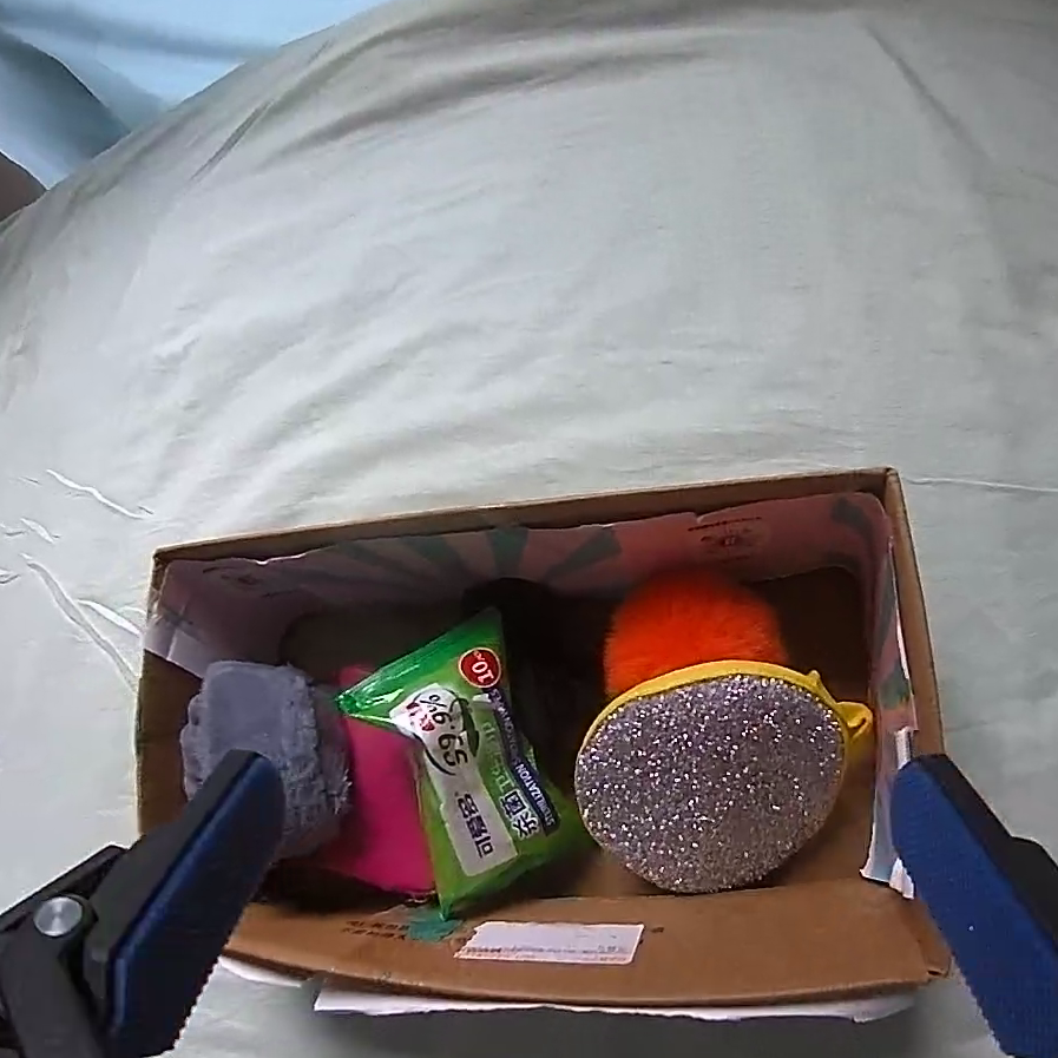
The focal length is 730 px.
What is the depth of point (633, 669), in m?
0.25
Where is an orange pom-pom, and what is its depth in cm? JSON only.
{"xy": [675, 622], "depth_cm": 25.1}
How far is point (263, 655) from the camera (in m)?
0.34
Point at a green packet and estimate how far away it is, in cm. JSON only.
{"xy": [498, 819], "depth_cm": 26.0}
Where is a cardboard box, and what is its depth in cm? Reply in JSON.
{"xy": [813, 930], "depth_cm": 21.3}
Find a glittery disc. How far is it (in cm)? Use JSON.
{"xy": [701, 786], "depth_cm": 24.3}
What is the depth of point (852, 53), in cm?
36.2
